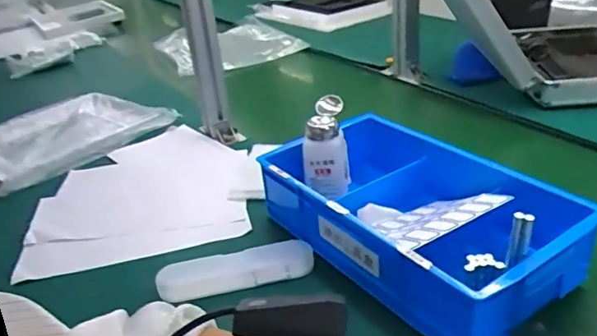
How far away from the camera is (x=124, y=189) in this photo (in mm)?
822

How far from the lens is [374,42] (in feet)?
5.141

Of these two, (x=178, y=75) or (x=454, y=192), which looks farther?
(x=178, y=75)

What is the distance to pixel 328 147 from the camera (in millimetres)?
643

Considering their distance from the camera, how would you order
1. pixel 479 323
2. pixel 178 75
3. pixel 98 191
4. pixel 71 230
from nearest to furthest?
pixel 479 323, pixel 71 230, pixel 98 191, pixel 178 75

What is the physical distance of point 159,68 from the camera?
1381 millimetres

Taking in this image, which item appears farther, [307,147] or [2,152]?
[2,152]

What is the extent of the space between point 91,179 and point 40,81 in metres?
0.686

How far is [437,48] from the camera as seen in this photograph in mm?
1373

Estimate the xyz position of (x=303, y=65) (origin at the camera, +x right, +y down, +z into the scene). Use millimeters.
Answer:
(14, -256, 1331)

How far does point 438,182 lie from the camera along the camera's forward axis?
0.662 meters

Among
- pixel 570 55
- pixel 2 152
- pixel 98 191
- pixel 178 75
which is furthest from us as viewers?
pixel 178 75

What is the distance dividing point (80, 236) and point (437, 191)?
460mm

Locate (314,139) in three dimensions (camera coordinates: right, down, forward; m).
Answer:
(0.019, -0.035, 0.642)

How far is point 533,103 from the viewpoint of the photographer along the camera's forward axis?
929 millimetres

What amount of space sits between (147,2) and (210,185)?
177.4cm

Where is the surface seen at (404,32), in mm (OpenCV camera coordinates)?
(228, -290, 1139)

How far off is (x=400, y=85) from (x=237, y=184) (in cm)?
51.8

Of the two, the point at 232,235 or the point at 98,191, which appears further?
the point at 98,191

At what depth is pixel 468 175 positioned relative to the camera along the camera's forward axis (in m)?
0.634

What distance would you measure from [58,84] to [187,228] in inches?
35.94

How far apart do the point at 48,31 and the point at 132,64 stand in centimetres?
52.6

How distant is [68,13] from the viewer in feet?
6.437
